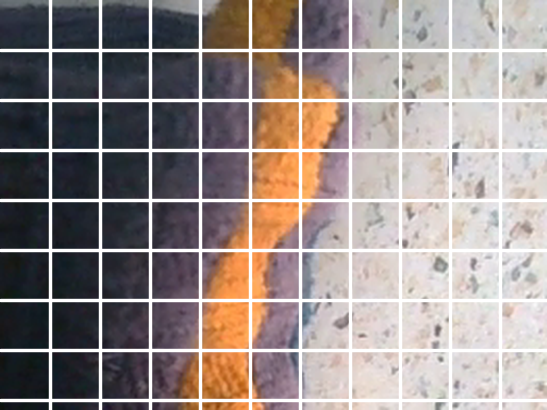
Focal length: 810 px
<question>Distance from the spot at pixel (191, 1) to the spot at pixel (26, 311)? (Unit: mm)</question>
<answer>51mm</answer>
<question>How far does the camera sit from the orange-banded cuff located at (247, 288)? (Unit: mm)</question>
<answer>72mm</answer>
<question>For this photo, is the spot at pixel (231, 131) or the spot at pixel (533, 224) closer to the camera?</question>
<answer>The spot at pixel (231, 131)</answer>
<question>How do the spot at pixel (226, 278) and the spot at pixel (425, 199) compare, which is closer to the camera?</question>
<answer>The spot at pixel (226, 278)</answer>
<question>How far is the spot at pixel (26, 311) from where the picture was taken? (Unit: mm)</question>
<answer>75mm</answer>
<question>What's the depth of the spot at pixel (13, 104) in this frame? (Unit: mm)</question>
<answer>76mm</answer>
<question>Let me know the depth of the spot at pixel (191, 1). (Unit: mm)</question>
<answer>108mm</answer>
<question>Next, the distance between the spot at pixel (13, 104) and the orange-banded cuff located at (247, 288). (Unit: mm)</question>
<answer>29mm</answer>
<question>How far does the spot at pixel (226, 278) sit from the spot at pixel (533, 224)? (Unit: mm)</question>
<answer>103mm</answer>
